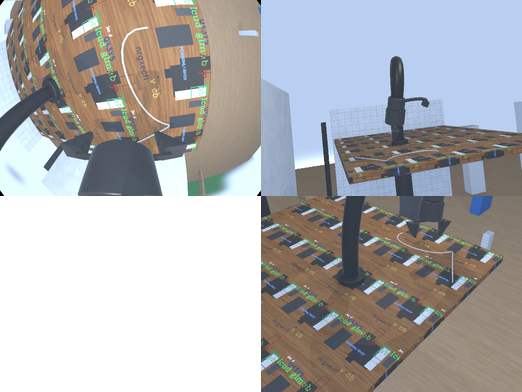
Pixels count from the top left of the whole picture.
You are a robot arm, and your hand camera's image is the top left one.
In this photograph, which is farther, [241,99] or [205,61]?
[241,99]

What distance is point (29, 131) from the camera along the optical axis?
48.3cm

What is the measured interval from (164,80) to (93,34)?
0.569 ft

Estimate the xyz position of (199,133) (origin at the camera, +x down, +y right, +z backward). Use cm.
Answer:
(10.2, 19.8, -22.5)

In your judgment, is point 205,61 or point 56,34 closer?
point 205,61

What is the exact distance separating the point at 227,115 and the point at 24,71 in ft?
7.490

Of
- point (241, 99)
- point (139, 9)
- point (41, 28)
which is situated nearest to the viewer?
point (139, 9)

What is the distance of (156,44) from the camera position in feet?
0.514

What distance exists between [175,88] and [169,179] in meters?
0.536

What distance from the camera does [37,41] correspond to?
0.632 ft

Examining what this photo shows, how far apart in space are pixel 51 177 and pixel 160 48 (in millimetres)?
1117

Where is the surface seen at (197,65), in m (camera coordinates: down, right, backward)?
(-0.062, 0.130, -0.154)

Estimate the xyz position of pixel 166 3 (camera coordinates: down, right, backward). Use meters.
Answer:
(-0.170, 0.064, -0.113)

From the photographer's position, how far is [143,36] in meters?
0.155

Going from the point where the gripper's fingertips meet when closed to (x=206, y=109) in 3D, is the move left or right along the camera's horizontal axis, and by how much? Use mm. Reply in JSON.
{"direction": "right", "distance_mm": 194}

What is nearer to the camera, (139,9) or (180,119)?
(139,9)

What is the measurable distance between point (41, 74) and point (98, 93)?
0.257 meters

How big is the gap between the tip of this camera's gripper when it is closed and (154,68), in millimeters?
133

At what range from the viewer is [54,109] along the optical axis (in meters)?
0.320

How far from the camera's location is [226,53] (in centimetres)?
70.9

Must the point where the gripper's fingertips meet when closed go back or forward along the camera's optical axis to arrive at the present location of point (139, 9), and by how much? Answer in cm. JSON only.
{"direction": "back", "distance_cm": 3.4}

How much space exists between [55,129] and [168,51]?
588 mm

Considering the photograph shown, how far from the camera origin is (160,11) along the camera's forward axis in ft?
0.408

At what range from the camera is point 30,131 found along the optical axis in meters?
0.486

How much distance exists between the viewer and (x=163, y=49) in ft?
0.518

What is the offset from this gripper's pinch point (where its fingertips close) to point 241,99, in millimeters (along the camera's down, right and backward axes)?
(-36, 1763, -695)

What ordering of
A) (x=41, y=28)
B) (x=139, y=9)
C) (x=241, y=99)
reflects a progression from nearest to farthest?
(x=139, y=9)
(x=41, y=28)
(x=241, y=99)
